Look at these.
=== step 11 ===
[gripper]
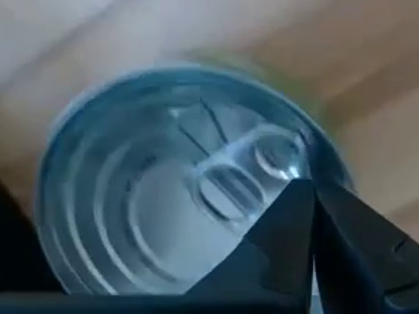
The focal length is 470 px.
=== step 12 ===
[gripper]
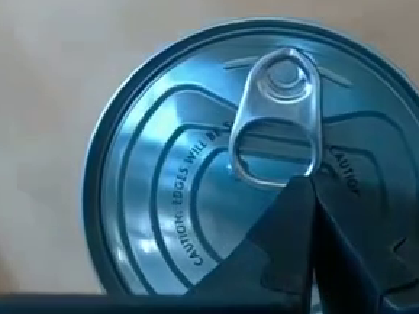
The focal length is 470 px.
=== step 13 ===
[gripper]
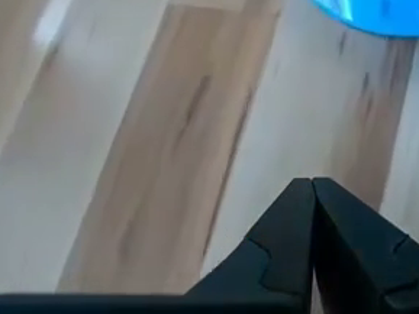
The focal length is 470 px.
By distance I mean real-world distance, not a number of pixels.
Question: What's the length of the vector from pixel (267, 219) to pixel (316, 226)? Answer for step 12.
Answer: 0.011 m

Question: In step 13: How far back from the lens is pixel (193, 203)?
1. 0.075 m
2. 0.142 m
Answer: 2. 0.142 m

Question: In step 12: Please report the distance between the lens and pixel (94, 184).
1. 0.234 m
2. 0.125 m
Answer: 2. 0.125 m

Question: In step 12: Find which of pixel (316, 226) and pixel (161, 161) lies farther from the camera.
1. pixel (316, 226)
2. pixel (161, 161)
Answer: 2. pixel (161, 161)

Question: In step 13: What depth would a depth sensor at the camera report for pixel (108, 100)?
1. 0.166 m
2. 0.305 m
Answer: 1. 0.166 m

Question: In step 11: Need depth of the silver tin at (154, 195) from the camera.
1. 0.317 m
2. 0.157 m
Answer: 2. 0.157 m

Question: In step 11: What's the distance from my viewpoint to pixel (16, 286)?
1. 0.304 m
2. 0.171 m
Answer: 2. 0.171 m

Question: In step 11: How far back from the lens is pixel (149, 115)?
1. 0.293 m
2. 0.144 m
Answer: 2. 0.144 m

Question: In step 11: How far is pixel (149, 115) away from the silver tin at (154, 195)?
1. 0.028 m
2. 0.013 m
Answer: 1. 0.028 m

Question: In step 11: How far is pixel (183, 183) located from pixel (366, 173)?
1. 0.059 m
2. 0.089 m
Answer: 1. 0.059 m

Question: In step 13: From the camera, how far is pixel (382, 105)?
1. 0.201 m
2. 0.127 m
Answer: 2. 0.127 m

